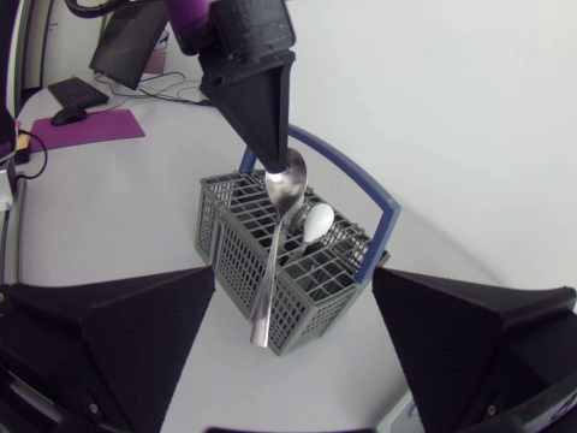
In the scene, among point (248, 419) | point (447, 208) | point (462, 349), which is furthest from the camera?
point (447, 208)

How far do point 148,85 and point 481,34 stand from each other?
1318 millimetres

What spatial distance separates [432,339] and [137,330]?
0.248ft

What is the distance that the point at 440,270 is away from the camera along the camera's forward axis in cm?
55.0

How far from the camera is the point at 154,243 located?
379 millimetres

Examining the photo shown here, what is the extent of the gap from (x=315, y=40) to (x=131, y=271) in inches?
37.25

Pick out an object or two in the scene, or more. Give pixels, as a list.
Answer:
- metal spoon (273, 265)

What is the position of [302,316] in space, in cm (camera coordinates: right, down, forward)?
(1.2, 9.4, 24.3)

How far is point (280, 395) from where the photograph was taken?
25.8cm

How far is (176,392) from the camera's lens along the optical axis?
22.3cm

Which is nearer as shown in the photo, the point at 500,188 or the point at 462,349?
the point at 462,349

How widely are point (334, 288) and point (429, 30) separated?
2.485 ft

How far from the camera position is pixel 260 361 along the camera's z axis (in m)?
0.29

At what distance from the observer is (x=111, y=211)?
0.40 m

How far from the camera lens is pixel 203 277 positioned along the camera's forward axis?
93 millimetres

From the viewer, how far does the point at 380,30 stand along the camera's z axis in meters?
0.67

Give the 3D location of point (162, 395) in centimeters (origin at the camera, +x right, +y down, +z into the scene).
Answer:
(-3.6, 5.2, 6.1)

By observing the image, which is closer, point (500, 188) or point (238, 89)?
point (238, 89)
